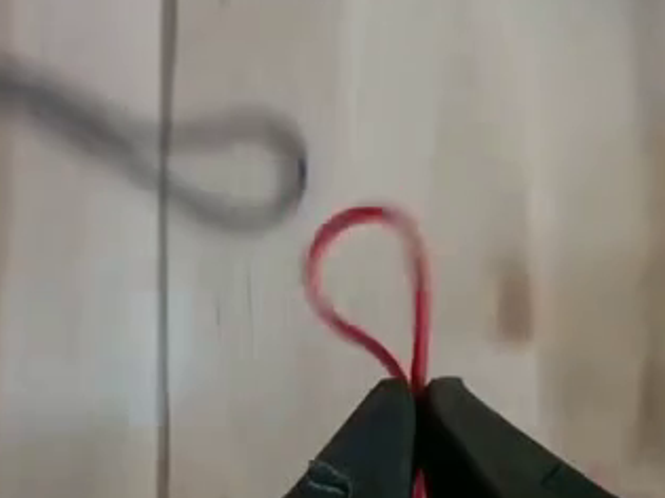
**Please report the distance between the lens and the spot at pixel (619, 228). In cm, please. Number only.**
16.9

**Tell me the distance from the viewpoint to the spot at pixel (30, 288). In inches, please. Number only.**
6.0

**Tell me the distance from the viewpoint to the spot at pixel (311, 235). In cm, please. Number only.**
16.0

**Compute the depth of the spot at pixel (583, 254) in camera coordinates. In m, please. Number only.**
0.167

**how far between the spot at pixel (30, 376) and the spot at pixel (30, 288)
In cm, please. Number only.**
1.9

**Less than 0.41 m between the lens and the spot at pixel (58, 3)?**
Yes

